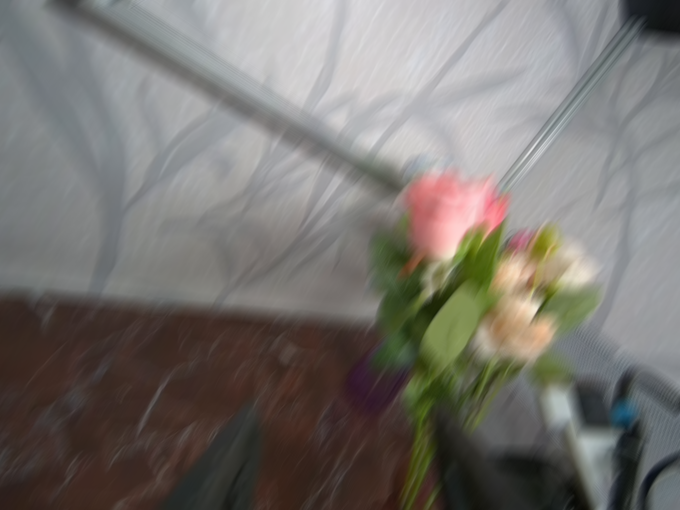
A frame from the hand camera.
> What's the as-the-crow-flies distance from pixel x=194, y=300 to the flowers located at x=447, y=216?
approx. 567 millimetres
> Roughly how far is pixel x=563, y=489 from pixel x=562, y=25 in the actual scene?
approx. 791 millimetres
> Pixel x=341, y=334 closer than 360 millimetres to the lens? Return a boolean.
false
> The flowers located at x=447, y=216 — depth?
approx. 182 millimetres
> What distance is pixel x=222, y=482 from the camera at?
approx. 68 millimetres
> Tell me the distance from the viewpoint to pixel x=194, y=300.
approx. 598 millimetres
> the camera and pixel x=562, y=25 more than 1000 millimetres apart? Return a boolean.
false
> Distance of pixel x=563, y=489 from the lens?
approx. 227 millimetres
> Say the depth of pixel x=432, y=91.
approx. 559 millimetres
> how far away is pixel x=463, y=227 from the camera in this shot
approx. 185 millimetres
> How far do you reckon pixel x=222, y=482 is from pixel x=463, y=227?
approx. 173 millimetres
